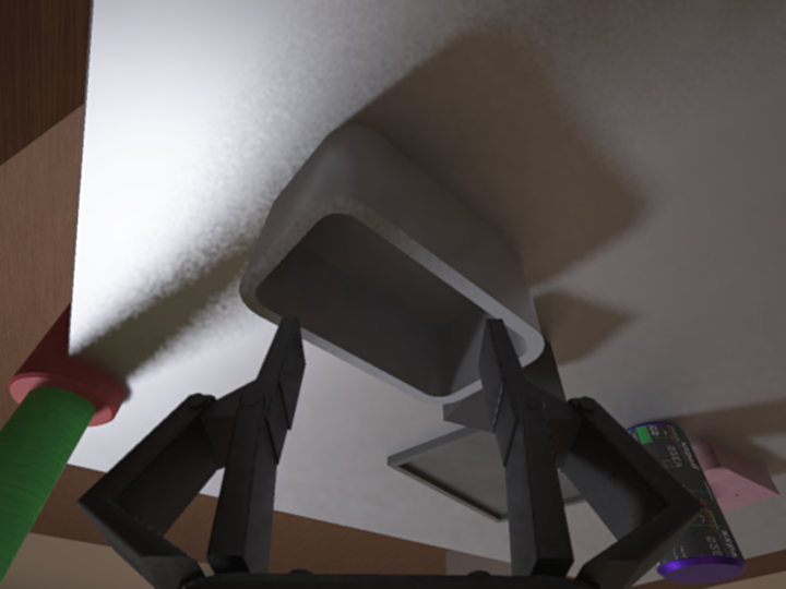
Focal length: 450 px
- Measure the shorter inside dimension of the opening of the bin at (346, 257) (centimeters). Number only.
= 7.8
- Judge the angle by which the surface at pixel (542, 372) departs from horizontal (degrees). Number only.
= 90
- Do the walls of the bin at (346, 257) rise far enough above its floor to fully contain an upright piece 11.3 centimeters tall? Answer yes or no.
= no
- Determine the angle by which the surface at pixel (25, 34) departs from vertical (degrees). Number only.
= 0
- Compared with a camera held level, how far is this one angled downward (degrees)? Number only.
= 45
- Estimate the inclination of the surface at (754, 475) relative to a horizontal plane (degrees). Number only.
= 89
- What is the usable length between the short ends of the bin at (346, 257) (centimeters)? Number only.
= 14.1
